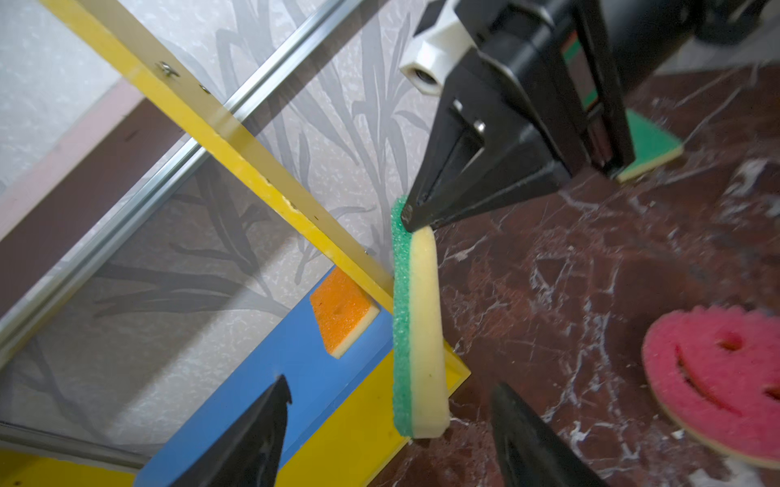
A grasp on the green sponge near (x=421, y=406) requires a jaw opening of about 22 millimetres.
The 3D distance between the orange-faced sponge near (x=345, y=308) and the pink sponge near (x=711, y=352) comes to 322 millimetres.
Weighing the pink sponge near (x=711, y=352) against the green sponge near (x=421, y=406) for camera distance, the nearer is the green sponge.
